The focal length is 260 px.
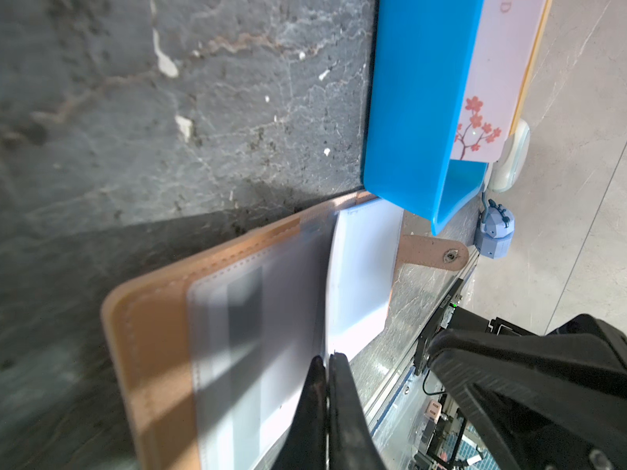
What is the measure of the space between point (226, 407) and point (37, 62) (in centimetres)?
9.7

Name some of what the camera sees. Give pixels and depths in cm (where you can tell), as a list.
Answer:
- clear sleeve [361,264]
- holder [149,345]: 6.9 cm

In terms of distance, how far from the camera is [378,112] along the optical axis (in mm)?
110

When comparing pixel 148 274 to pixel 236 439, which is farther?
pixel 236 439

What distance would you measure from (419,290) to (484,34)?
0.24m

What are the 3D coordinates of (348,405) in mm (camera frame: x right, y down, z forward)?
(10, 44, 74)

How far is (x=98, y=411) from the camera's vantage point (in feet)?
0.23

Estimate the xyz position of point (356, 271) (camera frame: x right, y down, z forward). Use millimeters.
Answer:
(24, 18, 142)

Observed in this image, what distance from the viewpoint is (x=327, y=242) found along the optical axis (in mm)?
117

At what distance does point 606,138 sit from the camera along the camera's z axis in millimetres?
446

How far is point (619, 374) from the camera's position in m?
0.10

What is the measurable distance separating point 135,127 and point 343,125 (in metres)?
0.07

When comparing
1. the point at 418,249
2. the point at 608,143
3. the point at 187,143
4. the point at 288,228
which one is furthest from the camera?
the point at 608,143

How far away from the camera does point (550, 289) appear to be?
1.828 feet

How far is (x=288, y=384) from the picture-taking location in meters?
0.12

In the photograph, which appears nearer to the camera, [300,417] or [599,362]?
[300,417]

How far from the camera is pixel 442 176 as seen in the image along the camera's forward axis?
94mm

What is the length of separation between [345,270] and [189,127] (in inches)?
3.65
